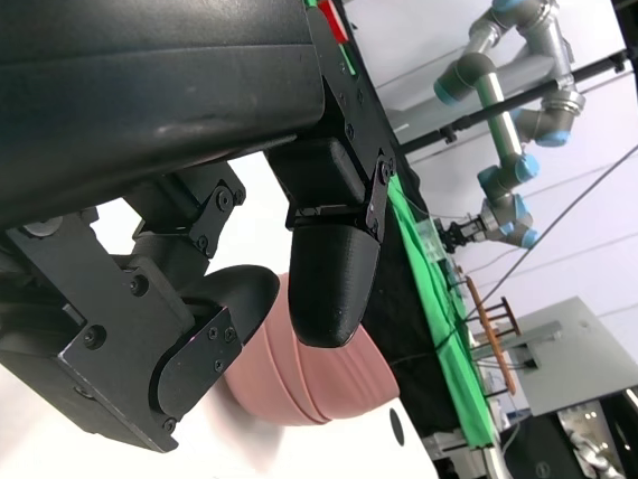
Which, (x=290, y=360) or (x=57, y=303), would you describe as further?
(x=290, y=360)

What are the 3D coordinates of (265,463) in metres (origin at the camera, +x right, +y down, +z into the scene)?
(-0.039, 0.164, 0.326)

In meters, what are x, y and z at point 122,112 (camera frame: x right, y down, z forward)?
(-0.027, -0.017, 0.061)

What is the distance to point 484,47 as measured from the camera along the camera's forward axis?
161.2 centimetres

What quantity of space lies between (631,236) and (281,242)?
7.192 ft

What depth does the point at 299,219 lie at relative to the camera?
140 mm

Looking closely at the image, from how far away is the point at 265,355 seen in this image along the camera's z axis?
291 millimetres

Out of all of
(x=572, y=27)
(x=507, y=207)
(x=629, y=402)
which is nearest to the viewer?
(x=507, y=207)

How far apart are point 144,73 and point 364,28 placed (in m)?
2.004

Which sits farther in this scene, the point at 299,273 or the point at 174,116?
the point at 299,273

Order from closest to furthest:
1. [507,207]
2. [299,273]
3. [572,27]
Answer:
[299,273] < [507,207] < [572,27]

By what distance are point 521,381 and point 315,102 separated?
1.735 meters

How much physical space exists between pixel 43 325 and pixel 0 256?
0.059 ft

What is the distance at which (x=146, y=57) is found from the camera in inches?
2.49

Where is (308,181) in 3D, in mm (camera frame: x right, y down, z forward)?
(-3, -17, 131)

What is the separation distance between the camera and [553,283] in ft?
7.226

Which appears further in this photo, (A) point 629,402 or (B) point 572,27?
(A) point 629,402

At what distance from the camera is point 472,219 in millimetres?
1469

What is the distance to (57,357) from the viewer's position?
0.076 meters

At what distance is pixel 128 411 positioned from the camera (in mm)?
90

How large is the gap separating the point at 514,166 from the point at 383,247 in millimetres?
571

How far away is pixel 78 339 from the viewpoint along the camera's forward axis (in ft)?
0.260
